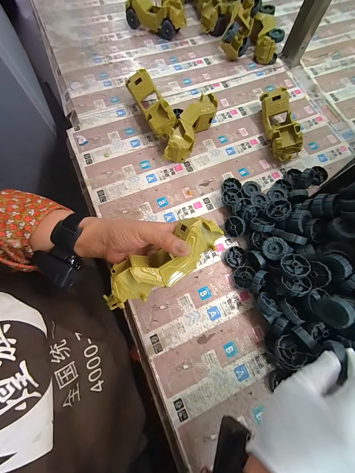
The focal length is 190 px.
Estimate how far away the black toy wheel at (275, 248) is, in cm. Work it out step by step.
Endpoints: (266, 238), (283, 257)
Physical span ≈ 4.0 cm
Span in pixels = √((283 − 266)² + (257 − 238)²) = 25 px
Distance = focal length × physical span ÷ span in pixels = 190 × 4.0 ÷ 25 = 30.4 cm
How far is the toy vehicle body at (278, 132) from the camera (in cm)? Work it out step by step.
Endpoints: (267, 91), (291, 160)
Physical span ≈ 15.8 cm
Span in pixels = √((291 − 267)² + (160 − 91)²) = 73 px
Distance = focal length × physical span ÷ span in pixels = 190 × 15.8 ÷ 73 = 41.1 cm
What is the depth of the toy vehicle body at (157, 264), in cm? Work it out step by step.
Endpoints: (105, 301), (218, 226)
Physical span ≈ 18.0 cm
Span in pixels = √((218 − 105)² + (301 − 226)²) = 136 px
Distance = focal length × physical span ÷ span in pixels = 190 × 18.0 ÷ 136 = 25.1 cm
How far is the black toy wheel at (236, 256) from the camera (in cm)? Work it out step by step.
Endpoints: (235, 246), (235, 269)
Physical span ≈ 4.2 cm
Span in pixels = 269 − 246 = 23 px
Distance = focal length × physical span ÷ span in pixels = 190 × 4.2 ÷ 23 = 34.7 cm
